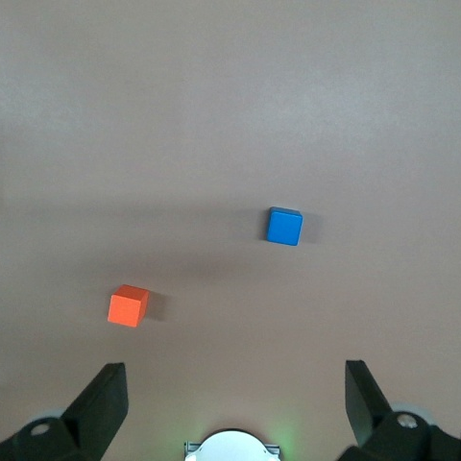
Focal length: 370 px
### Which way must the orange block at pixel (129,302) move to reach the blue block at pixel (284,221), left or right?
right

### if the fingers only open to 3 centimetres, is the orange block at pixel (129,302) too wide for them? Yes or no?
yes

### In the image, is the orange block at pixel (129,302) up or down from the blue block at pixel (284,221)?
down

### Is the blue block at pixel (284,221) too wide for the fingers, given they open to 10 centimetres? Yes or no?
no

